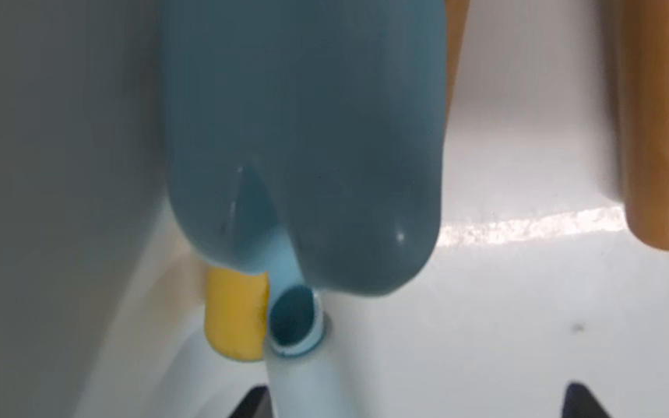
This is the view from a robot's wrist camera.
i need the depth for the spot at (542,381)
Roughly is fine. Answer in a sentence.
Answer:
The depth is 163mm.
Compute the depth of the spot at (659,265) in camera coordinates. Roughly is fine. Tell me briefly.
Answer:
Approximately 144mm.
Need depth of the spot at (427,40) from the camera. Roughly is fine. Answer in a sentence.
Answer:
The depth is 93mm.
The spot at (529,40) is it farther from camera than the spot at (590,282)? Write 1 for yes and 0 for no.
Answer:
0
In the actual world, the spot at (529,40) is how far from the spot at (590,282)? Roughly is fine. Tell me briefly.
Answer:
Straight line: 70mm.
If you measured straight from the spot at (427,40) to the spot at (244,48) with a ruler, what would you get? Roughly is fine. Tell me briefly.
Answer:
Approximately 36mm.
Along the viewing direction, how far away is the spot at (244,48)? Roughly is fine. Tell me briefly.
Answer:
Maybe 104mm.
